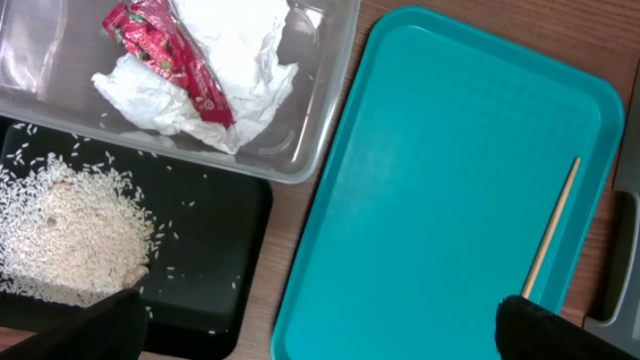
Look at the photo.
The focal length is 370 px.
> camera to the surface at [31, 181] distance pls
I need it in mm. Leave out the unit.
349
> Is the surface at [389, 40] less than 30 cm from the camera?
no
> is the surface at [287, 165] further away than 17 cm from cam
yes
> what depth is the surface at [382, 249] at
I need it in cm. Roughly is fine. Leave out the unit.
40
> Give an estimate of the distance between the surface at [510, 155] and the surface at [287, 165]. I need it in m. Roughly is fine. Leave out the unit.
0.25
